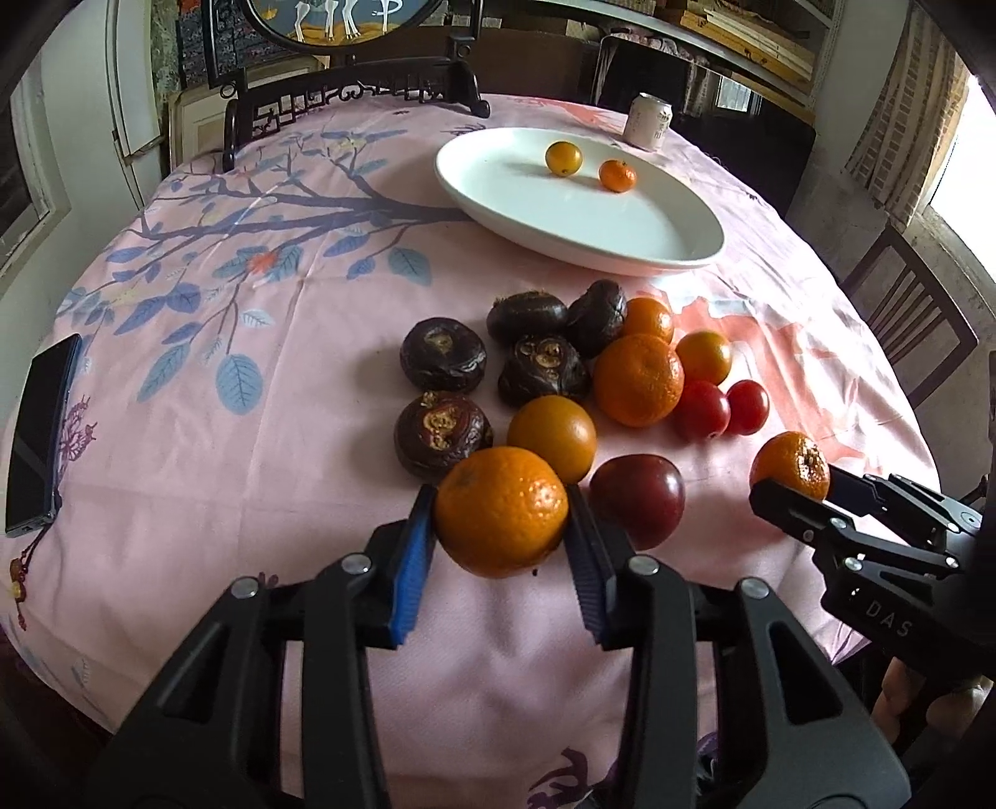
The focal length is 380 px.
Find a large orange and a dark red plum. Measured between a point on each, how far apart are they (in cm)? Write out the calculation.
Large orange: at (502, 511), depth ≈ 9.8 cm
Dark red plum: at (637, 501), depth ≈ 13.1 cm
Gap across the image ≈ 5.1 cm
Depth gap = 13.1 − 9.8 = 3.3 cm
Distance = √(gap across the image² + depth gap²) = √(5.1² + 3.3²) = 6.1 cm
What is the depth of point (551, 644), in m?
0.120
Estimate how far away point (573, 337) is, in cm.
18.8
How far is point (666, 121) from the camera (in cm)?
42.9
